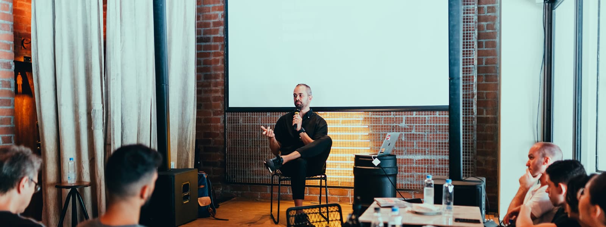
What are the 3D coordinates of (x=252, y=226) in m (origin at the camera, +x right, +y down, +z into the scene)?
(-0.47, 1.05, 4.50)

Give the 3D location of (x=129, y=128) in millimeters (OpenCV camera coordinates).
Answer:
(-1531, 132, 4289)

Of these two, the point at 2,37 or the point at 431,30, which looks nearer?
the point at 2,37

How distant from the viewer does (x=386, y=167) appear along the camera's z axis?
14.9 feet

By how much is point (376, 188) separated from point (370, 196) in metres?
0.09

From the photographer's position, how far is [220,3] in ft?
19.2

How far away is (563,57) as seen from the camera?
4.07 m

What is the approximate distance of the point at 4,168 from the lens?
2035mm

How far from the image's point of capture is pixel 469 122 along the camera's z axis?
16.7 feet

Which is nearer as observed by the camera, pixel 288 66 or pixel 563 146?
pixel 563 146

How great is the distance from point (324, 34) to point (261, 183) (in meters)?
1.90

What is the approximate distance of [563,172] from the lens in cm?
238

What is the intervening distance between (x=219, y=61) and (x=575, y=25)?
12.4ft

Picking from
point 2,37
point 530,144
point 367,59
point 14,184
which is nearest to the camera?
point 14,184

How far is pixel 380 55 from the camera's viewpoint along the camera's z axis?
530 centimetres

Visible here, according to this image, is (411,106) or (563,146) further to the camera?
(411,106)

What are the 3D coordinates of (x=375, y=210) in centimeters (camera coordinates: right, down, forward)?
(36, 48, 241)

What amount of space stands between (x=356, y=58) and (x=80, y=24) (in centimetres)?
279

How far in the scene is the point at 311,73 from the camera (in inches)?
217

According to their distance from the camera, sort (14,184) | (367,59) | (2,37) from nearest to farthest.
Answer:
(14,184), (2,37), (367,59)

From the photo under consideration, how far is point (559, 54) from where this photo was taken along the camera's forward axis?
420 centimetres

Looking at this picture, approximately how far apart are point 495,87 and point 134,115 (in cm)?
358

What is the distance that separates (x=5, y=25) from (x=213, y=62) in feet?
7.99
